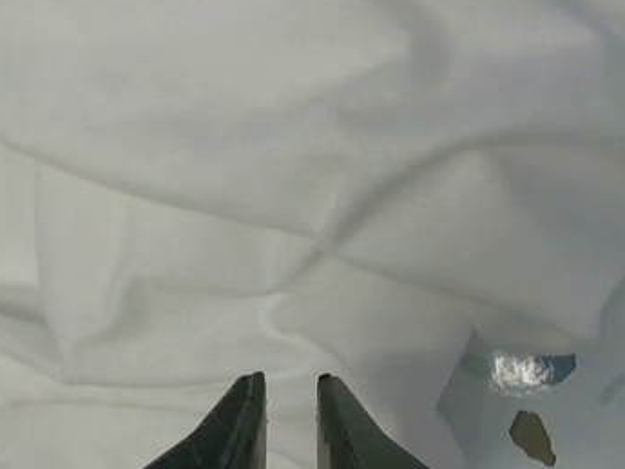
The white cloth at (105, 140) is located 10.3 cm from the end effector's fingertips.
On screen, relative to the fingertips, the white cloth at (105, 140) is higher.
